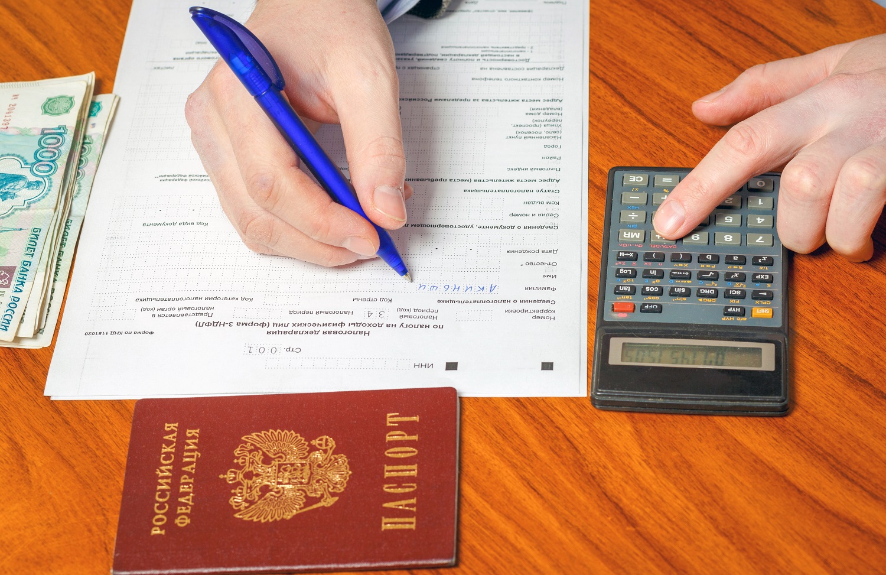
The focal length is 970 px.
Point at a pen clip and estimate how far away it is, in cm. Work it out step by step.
Position in the image: (244, 41)
Endpoints: (192, 6), (285, 83)
Span in the image = sqrt((285 - 192)**2 + (83 - 6)**2) = 121 px
Real span ~ 4.7 cm
Distance = focal length * real span / span in the image = 970 * 4.7 / 121 = 37.7 cm
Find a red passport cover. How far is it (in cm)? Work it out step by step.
Position in the image: (292, 483)
Endpoints: (124, 493), (456, 472)
Span in the image = sqrt((456 - 124)**2 + (493 - 472)**2) = 333 px
Real span ~ 12.3 cm
Distance = focal length * real span / span in the image = 970 * 12.3 / 333 = 35.8 cm
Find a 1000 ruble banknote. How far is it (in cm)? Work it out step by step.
Position in the image: (67, 228)
Endpoints: (32, 346), (110, 94)
Span in the image = sqrt((110 - 32)**2 + (346 - 94)**2) = 264 px
Real span ~ 11.6 cm
Distance = focal length * real span / span in the image = 970 * 11.6 / 264 = 42.6 cm
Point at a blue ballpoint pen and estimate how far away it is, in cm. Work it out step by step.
Position in the image: (283, 115)
Endpoints: (198, 6), (411, 280)
Span in the image = sqrt((411 - 198)**2 + (280 - 6)**2) = 347 px
Real span ~ 13.4 cm
Distance = focal length * real span / span in the image = 970 * 13.4 / 347 = 37.5 cm
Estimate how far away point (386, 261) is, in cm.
40.0
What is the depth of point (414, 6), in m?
0.468
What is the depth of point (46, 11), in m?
0.493
